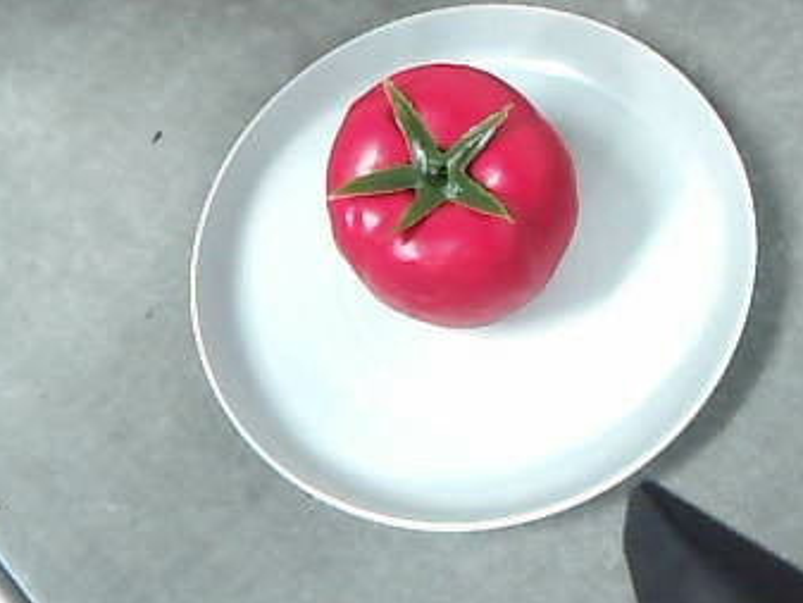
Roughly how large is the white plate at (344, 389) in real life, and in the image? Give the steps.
Actual size ≈ 18.5 cm
Edges: (191, 268), (754, 268)
Size in the image = 754 − 191 = 563 px
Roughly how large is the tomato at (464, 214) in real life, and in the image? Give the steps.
Actual size ≈ 8.0 cm
Edges: (372, 91), (528, 299)
Size in the image = √((528 − 372)² + (299 − 91)²) = 260 px
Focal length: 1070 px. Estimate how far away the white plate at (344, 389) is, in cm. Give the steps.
Depth = focal length × actual size / size in the image = 1070 × 18.5 / 563 = 35.2 cm
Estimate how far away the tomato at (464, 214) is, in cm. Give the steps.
Depth = focal length × actual size / size in the image = 1070 × 8.0 / 260 = 32.9 cm
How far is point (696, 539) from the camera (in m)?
0.10
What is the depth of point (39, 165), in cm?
44.8
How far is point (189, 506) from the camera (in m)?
0.37
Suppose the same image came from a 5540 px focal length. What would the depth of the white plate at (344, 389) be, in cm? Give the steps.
Depth = focal length × actual size / size in the image = 5540 × 18.5 / 563 = 182.0 cm
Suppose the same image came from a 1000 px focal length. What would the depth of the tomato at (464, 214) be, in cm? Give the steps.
Depth = focal length × actual size / size in the image = 1000 × 8.0 / 260 = 30.8 cm
